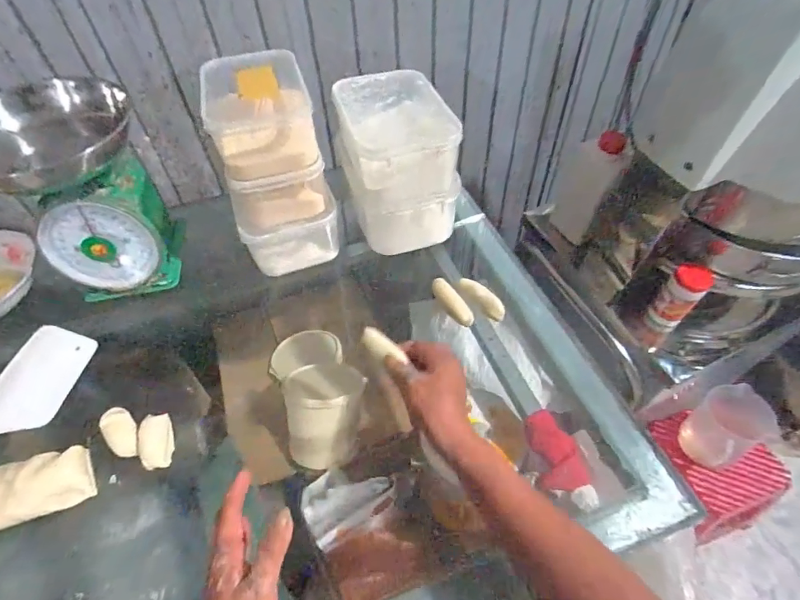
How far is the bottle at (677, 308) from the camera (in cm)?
75.7
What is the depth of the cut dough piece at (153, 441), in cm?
47.8
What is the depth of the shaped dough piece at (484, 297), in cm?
58.3
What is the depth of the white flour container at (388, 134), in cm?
60.8
